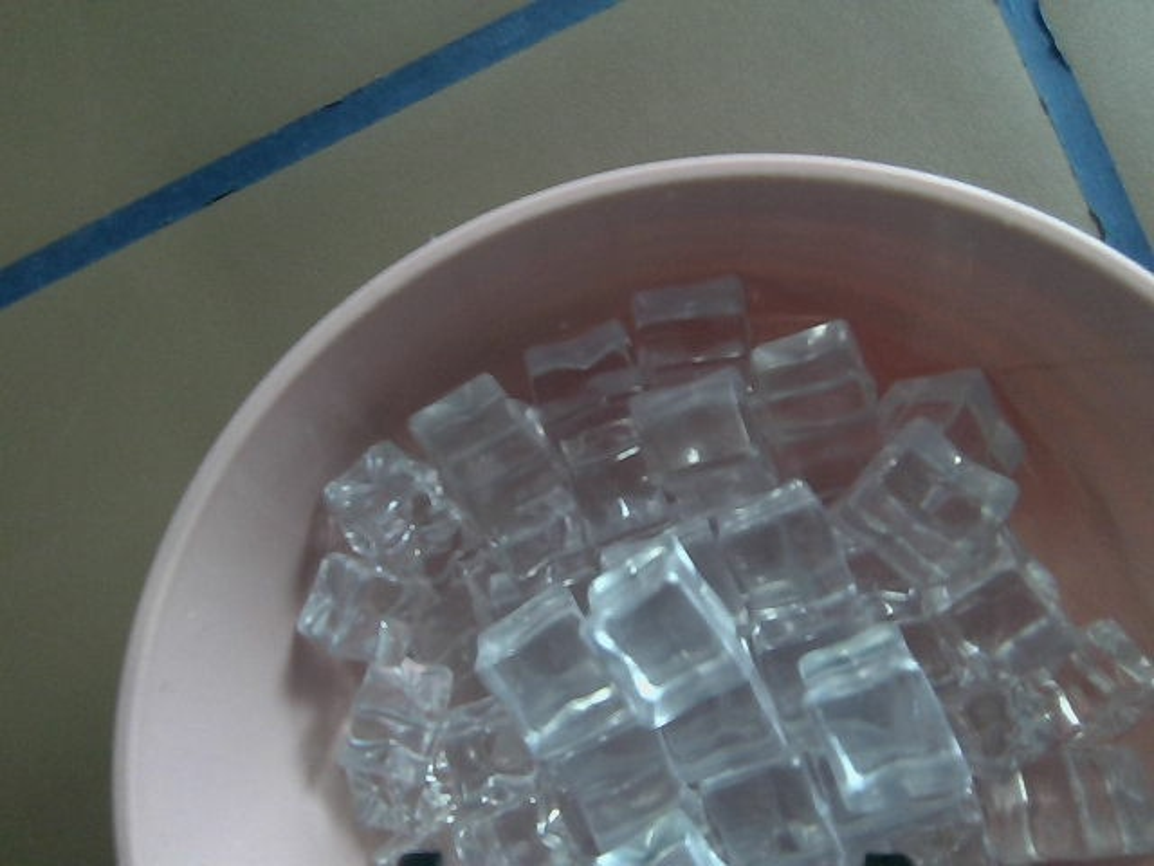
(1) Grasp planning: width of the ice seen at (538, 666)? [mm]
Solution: The physical width of the ice seen at (538, 666) comes out to 22 mm.
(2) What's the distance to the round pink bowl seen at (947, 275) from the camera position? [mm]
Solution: The round pink bowl seen at (947, 275) sits 142 mm from the camera.
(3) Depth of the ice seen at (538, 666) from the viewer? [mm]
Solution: From where the picture was taken, the ice seen at (538, 666) is about 172 mm away.
